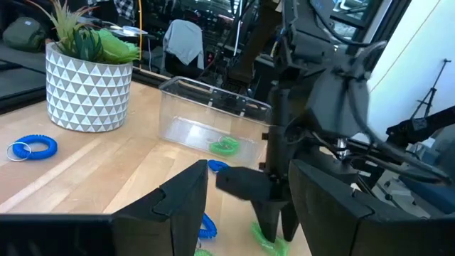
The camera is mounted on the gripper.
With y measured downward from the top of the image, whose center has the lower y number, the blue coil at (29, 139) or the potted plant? The potted plant.
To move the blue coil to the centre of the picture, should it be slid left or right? Right.
